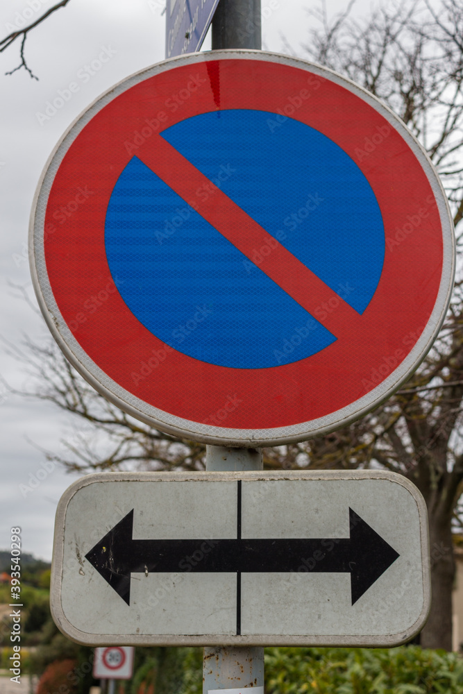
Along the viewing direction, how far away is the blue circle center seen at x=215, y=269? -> 156.2 cm
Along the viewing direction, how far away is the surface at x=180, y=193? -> 160.7 cm
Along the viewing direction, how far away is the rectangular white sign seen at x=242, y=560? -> 143.3 cm
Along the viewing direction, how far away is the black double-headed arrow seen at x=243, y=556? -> 143.4 cm
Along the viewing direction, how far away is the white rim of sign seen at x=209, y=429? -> 148.6 cm
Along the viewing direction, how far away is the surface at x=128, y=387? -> 150.8 cm
